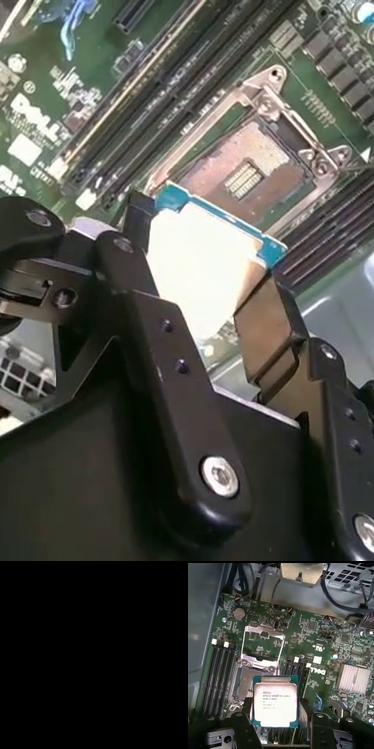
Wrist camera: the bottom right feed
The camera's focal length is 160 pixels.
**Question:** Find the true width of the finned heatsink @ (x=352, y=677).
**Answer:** around 4.5 cm

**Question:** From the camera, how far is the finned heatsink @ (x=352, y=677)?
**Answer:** around 25.2 cm

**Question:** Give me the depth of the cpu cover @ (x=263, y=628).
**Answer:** around 26.5 cm

